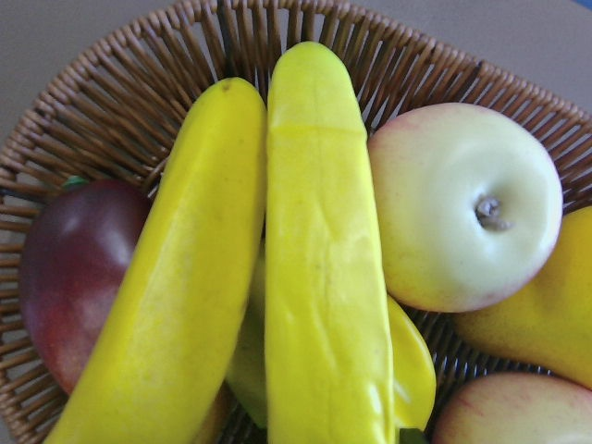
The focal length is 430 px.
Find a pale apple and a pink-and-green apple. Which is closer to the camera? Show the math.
Pale apple: pixel (509, 407), depth ≈ 16.4 cm
Pink-and-green apple: pixel (467, 185), depth ≈ 14.0 cm
Comparison: 14.0 < 16.4
Answer: pink-and-green apple
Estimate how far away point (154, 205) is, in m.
0.138
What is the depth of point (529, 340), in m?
0.171
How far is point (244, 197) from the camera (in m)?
0.140
